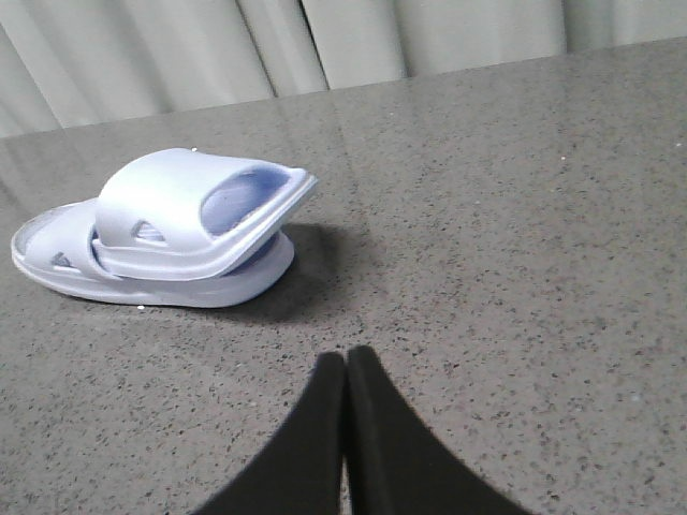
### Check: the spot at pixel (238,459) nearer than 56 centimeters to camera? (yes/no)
yes

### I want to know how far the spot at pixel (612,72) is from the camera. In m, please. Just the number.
0.473

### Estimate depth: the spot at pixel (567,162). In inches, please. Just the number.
14.9

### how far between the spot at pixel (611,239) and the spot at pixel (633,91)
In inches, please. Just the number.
7.7

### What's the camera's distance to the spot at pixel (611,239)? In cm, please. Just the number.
30.6

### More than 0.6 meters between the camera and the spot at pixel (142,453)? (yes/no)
no

